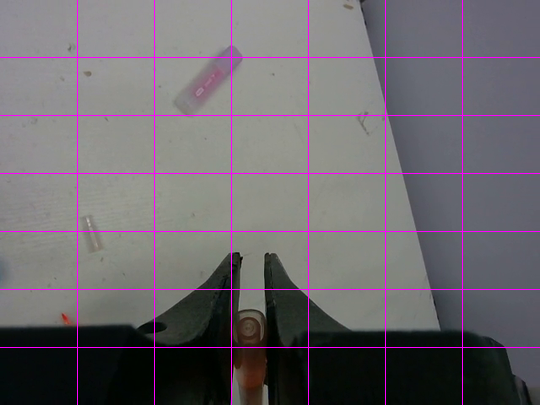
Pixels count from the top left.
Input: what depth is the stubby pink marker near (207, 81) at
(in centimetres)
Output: 39 centimeters
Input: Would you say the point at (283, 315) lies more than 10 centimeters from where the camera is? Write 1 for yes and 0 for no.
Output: 0
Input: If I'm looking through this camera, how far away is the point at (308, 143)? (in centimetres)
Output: 50 centimeters
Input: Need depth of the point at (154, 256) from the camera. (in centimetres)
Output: 33 centimeters
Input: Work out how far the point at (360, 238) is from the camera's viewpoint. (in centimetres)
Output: 54 centimeters
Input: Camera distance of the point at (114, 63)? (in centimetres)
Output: 34 centimeters
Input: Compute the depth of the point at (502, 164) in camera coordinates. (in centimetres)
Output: 57 centimeters
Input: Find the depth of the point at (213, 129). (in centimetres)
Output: 40 centimeters
